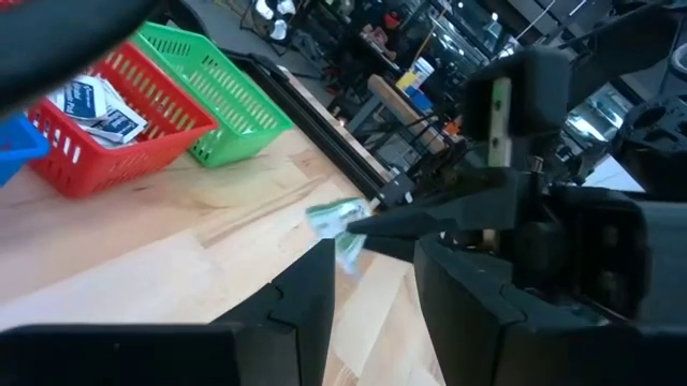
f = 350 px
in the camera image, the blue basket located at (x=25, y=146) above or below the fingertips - Above.
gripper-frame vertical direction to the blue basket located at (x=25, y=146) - Up.
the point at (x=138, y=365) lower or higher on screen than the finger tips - Lower.
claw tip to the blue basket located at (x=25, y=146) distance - 176 mm.
